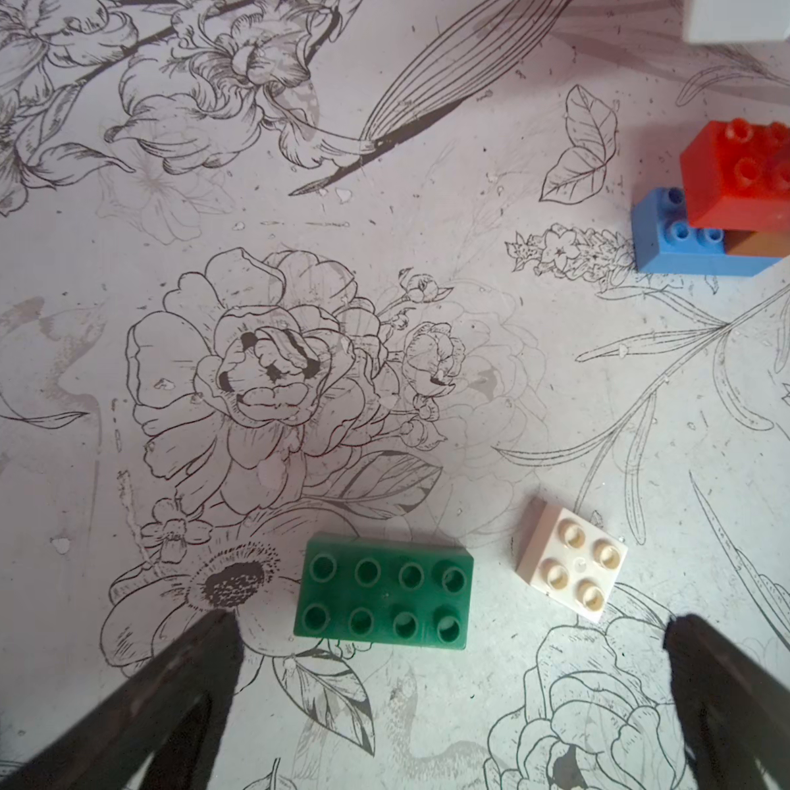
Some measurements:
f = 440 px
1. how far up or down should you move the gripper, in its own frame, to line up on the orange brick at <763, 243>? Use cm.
Up by 5.3 cm
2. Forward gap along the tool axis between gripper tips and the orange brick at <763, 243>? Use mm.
Approximately 140 mm
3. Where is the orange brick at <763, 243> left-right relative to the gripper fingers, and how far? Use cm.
Right by 13.6 cm
